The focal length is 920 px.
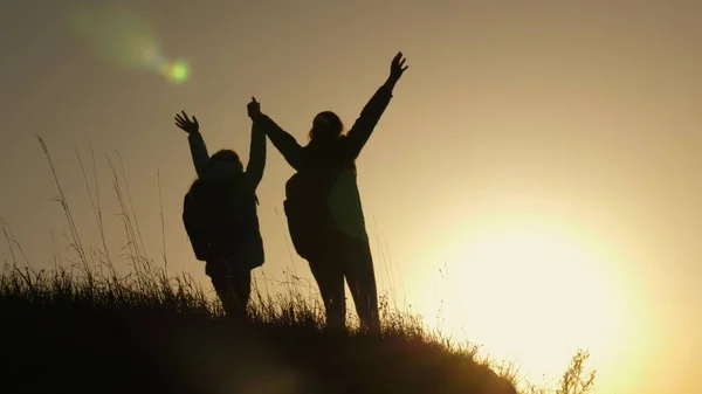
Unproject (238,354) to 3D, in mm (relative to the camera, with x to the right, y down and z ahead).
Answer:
(-674, 943, 5512)

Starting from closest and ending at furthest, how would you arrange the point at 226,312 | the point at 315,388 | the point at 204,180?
1. the point at 315,388
2. the point at 226,312
3. the point at 204,180

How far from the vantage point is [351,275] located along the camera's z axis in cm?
718

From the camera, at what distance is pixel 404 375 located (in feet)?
18.8

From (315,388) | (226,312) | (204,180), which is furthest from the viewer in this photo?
(204,180)

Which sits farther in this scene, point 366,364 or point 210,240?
point 210,240

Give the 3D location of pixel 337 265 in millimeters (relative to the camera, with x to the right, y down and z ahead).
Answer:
(-107, 547, 7312)

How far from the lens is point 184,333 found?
5.64 meters

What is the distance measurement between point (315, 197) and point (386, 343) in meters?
1.55

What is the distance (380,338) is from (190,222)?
7.40 ft

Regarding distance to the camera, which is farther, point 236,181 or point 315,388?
point 236,181

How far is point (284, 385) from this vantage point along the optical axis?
205 inches

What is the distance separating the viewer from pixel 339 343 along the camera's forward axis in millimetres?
5941

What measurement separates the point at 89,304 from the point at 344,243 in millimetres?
2086

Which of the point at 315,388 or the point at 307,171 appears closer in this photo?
the point at 315,388

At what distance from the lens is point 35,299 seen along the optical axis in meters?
6.07

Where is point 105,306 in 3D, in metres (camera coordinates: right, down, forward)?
(-1.57, 0.71, 5.92)

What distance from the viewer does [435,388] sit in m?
5.75

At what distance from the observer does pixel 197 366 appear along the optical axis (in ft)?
17.1

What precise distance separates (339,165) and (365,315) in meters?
1.19

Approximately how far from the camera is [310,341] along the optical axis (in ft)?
19.3

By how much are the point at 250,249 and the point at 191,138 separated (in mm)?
1224

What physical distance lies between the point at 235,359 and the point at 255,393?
40 centimetres
